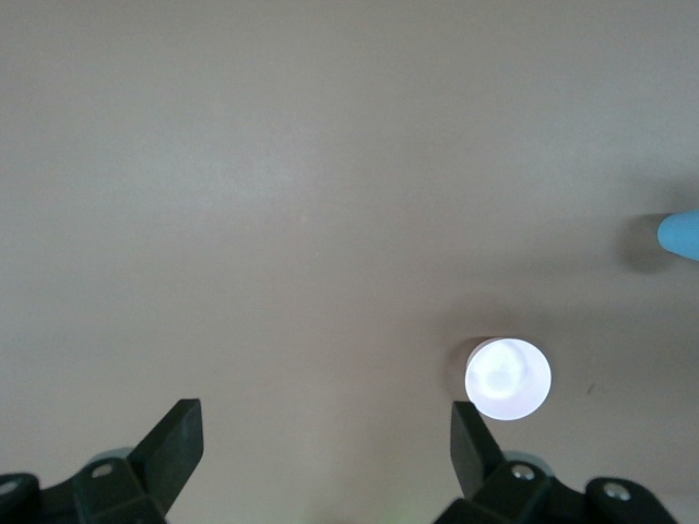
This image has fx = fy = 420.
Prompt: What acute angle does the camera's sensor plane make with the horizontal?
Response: 7 deg.

